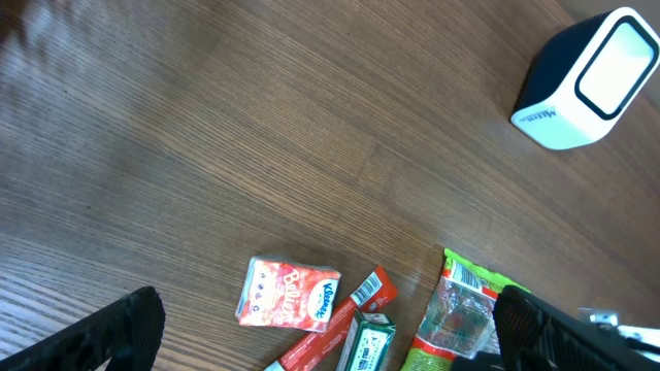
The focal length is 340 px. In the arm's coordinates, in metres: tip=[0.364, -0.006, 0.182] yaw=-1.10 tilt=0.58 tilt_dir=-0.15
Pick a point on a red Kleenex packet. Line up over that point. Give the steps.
Red Kleenex packet: pixel (290, 289)
Where the gripper would land: (244, 228)
Gap right in the picture ≈ 0.031 m
Gap up in the picture ≈ -0.045 m
Picture right, in the arm's axes = (cos(yaw), sin(yaw)) = (cos(-1.10), sin(-1.10)) = (0.454, -0.891)
Picture up, in the arm's axes = (-sin(yaw), cos(yaw)) = (0.891, 0.454)
Move = gap right × picture right + gap up × picture up = 0.031 × (0.454, -0.891) + (-0.045) × (0.891, 0.454) = (-0.026, -0.048) m
New position = tip + move = (0.364, -0.006) + (-0.026, -0.048) = (0.338, -0.054) m
Length of the move = √((-0.026)² + (-0.048)²) = 0.055 m
Lined up before moving (within 0.02 m)? 0.055 ≥ 0.02, so no
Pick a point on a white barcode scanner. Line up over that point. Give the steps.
White barcode scanner: pixel (594, 65)
Where the gripper would land: (244, 228)
Gap right in the picture ≈ 0.321 m
Gap up in the picture ≈ 0.156 m
Picture right, in the arm's axes = (cos(yaw), sin(yaw)) = (cos(-1.10), sin(-1.10)) = (0.454, -0.891)
Picture up, in the arm's axes = (-sin(yaw), cos(yaw)) = (0.891, 0.454)
Move = gap right × picture right + gap up × picture up = 0.321 × (0.454, -0.891) + 0.156 × (0.891, 0.454) = (0.285, -0.215) m
New position = tip + move = (0.364, -0.006) + (0.285, -0.215) = (0.649, -0.221) m
Length of the move = √(0.285² + (-0.215)²) = 0.357 m
Lined up before moving (within 0.02 m)? 0.357 ≥ 0.02, so no
